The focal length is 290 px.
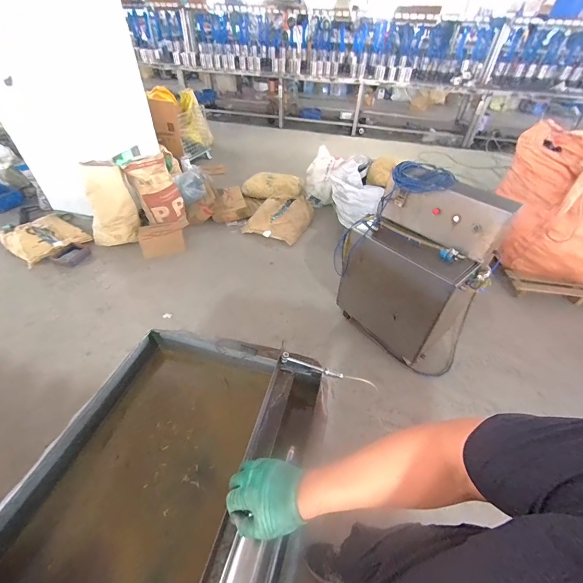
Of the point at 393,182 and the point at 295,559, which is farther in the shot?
the point at 393,182

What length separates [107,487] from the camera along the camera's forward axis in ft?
2.523

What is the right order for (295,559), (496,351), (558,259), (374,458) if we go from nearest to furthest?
(374,458) → (295,559) → (496,351) → (558,259)

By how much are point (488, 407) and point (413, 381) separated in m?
0.397

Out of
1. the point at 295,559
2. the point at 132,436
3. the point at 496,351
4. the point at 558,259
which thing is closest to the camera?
the point at 295,559

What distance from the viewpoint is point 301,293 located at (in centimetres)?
240.4

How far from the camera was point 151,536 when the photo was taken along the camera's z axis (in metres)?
0.713

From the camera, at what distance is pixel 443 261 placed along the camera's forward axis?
140.6 cm

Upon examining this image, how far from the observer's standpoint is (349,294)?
1.882 m

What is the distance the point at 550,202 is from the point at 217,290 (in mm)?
2584

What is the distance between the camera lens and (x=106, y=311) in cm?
214.8

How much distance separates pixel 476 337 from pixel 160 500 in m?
1.974

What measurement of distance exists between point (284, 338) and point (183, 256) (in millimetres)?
1326

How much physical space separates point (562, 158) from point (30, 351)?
3710 mm

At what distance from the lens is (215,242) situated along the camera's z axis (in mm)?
2793

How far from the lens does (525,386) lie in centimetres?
173.6

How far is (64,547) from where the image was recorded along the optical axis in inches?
26.54

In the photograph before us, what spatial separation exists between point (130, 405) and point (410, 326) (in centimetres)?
141.3

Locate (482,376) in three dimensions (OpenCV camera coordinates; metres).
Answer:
(1.127, 0.503, 1.722)

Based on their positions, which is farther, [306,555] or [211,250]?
[211,250]

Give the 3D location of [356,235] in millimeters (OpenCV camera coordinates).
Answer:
(365, -313, 1631)

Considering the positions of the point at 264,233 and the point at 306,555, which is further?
the point at 264,233

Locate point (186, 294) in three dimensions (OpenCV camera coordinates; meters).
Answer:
(-0.821, 0.022, 2.284)
